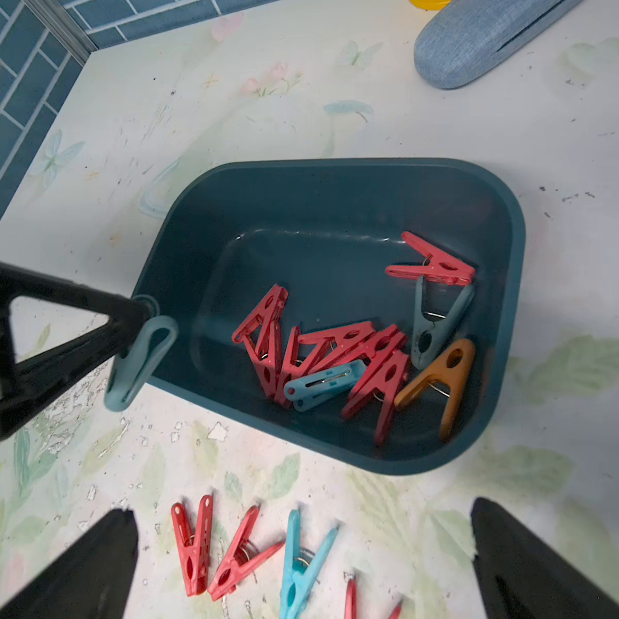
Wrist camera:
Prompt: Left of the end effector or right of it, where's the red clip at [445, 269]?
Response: The answer is right.

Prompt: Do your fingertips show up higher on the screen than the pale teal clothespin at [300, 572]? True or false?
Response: True.

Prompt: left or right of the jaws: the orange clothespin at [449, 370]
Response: Right for the orange clothespin at [449, 370].

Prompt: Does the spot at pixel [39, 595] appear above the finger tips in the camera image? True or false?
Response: False.

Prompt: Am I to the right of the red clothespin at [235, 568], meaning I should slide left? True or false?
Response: True.

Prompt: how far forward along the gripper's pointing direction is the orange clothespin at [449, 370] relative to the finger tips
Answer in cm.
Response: Roughly 11.1 cm.

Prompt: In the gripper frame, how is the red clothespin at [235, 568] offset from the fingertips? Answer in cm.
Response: Using the gripper's own axes, the move from the fingertips to the red clothespin at [235, 568] is 3.8 cm to the left, 14.5 cm down and 7.1 cm forward.

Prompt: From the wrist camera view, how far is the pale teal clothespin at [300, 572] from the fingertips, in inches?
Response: approx 5.8 in

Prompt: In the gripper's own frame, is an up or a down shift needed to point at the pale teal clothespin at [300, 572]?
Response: Move the gripper down.

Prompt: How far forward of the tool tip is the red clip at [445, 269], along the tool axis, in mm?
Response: About 167 mm, forward only.

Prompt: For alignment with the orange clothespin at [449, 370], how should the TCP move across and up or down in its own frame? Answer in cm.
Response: Shift 9.1 cm to the right and 2.9 cm down.

